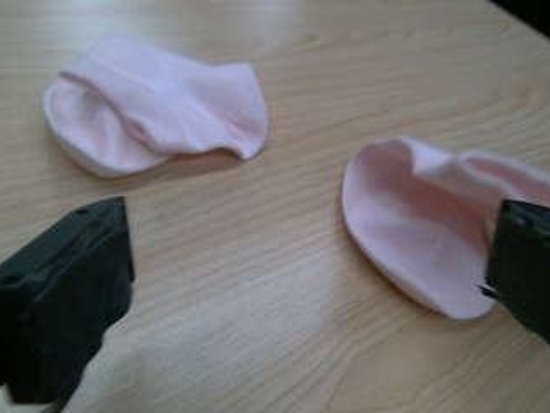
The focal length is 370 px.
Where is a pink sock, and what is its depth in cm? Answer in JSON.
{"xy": [143, 105], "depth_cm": 16.8}
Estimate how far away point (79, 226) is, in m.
0.075
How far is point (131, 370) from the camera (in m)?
0.119
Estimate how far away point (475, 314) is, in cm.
16.0
